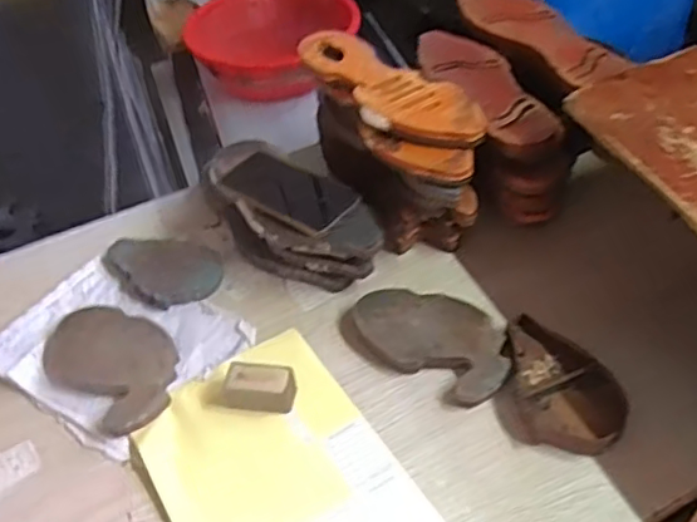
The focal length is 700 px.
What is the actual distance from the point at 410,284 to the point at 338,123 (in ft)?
0.777

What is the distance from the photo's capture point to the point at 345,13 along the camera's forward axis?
1730mm

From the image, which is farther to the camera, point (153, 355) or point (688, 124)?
point (153, 355)

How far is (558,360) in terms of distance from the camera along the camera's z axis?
2.341ft

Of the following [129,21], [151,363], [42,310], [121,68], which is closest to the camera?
[151,363]

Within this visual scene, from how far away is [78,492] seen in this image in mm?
690

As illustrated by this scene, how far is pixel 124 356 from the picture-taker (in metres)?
0.762

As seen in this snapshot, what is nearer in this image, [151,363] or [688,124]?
[688,124]

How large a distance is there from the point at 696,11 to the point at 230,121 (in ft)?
5.067

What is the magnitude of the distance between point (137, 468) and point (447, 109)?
0.498m

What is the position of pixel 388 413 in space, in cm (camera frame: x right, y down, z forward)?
(4.1, 15.5, 71.0)

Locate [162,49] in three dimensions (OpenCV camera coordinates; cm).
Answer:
(-49.3, -56.3, 190.0)

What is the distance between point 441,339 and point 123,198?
0.575m

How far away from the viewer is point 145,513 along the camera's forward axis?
2.181 ft

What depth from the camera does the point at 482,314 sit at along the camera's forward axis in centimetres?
76.6

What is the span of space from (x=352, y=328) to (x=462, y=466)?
0.194 meters

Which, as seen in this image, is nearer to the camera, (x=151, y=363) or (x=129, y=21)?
(x=151, y=363)

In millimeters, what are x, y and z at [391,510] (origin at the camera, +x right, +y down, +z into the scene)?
(39, 228, 640)

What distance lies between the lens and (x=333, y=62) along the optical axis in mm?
890

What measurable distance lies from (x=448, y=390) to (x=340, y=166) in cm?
36.3

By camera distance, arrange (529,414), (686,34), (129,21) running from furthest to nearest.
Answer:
(686,34) → (129,21) → (529,414)

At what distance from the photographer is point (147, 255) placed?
87.6 cm

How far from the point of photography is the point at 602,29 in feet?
5.778
